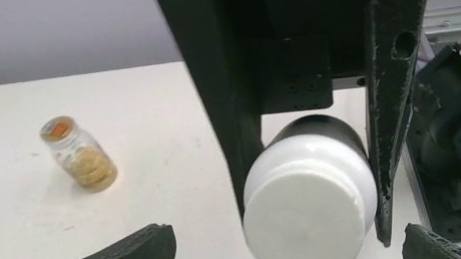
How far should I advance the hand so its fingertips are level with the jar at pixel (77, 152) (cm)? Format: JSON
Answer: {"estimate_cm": 23.5}
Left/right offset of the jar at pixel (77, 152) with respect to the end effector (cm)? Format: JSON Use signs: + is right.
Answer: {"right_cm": -24.5}
